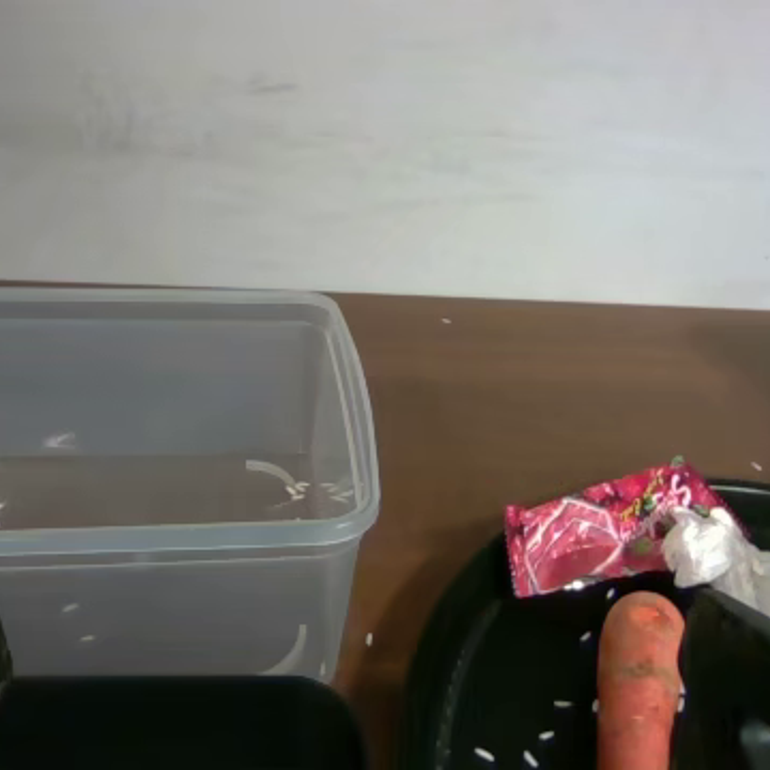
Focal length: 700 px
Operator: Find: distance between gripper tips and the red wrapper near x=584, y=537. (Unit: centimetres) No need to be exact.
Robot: 27 cm
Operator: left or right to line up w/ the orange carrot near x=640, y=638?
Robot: right
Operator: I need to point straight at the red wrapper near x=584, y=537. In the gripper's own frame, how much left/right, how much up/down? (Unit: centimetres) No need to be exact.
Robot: right by 11 cm, down by 14 cm
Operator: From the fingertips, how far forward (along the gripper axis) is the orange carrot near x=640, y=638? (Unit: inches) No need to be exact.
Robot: 5 in
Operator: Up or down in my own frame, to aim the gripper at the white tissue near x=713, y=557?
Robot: down
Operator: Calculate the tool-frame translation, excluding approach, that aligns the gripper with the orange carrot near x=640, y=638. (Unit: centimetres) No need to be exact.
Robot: right by 11 cm, down by 14 cm
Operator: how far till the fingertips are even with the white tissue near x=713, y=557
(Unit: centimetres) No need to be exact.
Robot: 18 cm
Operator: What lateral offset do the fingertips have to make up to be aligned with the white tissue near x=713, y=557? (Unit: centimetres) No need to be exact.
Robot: right by 17 cm
